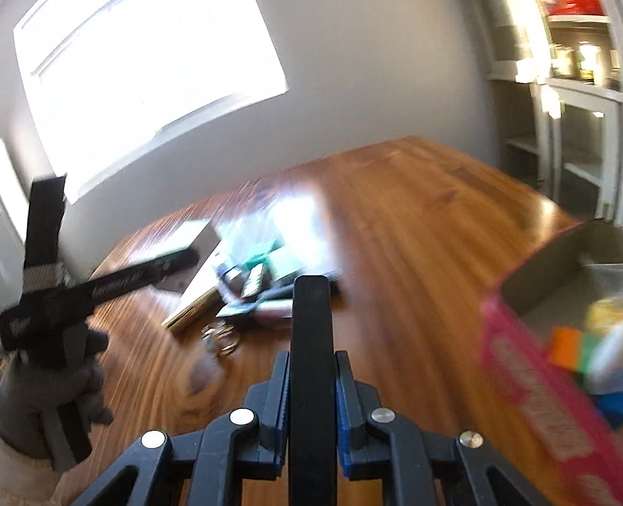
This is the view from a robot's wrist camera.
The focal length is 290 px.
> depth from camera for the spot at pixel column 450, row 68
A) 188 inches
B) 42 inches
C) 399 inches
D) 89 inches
B
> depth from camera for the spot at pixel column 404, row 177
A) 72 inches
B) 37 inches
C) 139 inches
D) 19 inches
D
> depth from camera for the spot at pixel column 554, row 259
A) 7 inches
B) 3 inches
A
